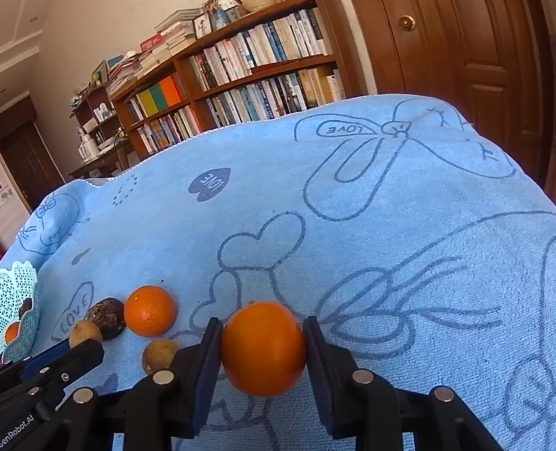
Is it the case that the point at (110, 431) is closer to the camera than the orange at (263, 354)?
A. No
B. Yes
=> B
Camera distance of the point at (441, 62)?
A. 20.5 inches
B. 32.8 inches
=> B
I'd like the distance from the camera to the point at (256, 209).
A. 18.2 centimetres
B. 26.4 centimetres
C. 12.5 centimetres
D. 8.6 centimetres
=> B
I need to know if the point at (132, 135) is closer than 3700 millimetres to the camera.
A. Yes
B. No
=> A
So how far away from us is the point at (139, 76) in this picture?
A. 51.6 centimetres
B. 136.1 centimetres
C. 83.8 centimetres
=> B
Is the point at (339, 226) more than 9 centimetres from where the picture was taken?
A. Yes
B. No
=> A
